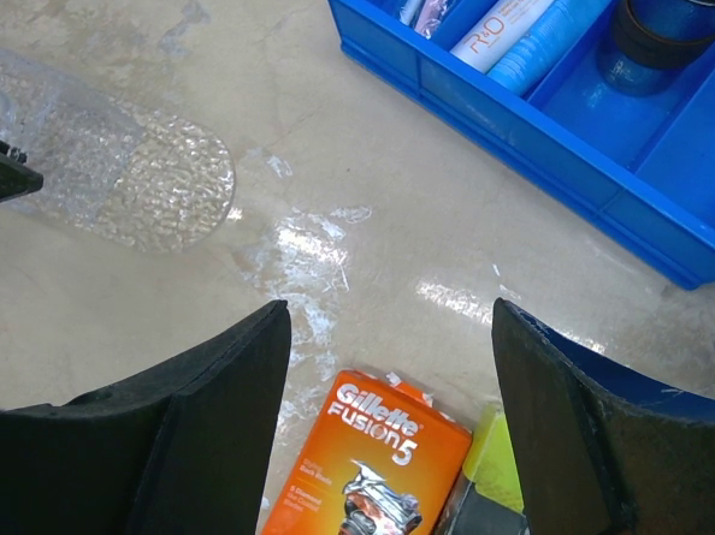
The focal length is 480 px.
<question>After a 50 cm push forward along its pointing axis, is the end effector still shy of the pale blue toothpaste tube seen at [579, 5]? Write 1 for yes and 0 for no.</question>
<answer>0</answer>
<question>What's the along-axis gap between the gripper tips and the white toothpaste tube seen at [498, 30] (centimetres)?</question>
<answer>about 27.5 cm</answer>
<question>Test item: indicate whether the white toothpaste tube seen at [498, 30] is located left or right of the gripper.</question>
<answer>right</answer>
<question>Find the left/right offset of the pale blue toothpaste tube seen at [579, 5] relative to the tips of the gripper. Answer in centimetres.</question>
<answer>14.3 cm to the right</answer>
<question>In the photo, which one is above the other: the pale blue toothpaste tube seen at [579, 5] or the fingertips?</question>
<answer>the pale blue toothpaste tube seen at [579, 5]</answer>
